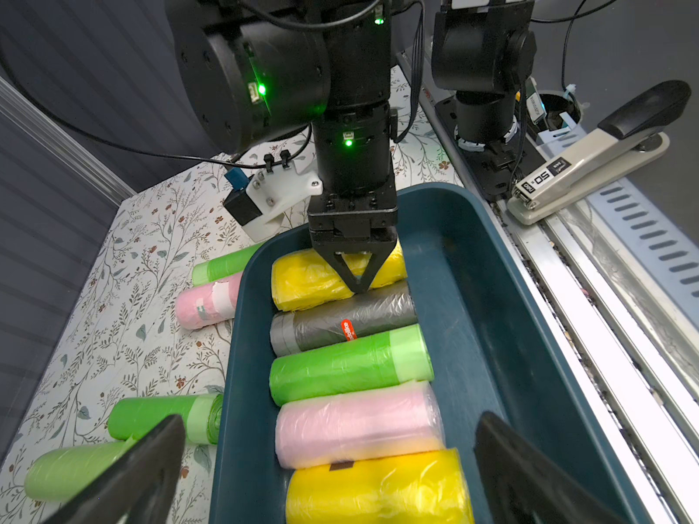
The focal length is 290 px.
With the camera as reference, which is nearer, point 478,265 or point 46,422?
point 478,265

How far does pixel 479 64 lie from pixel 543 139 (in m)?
0.137

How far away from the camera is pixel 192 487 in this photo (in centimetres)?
28.7

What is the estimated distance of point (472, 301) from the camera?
288 millimetres

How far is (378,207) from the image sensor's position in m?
0.206

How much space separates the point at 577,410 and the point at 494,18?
0.290 metres

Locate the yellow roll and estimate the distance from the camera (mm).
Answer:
(307, 281), 289 mm

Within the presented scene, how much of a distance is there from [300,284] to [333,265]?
0.184 ft

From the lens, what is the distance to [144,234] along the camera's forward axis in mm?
566

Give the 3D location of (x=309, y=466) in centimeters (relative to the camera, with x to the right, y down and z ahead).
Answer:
(-3.2, 14.9, 22.8)

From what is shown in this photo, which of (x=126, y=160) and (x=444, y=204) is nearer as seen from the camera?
(x=444, y=204)

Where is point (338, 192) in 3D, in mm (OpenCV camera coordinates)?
(-9, -48, 219)

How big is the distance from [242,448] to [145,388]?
223 mm

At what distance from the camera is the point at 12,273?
47.1 cm

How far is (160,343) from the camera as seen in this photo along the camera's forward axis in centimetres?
40.2

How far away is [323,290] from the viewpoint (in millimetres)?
286

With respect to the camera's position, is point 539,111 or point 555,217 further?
point 539,111

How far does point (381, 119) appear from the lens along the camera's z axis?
19.2 centimetres
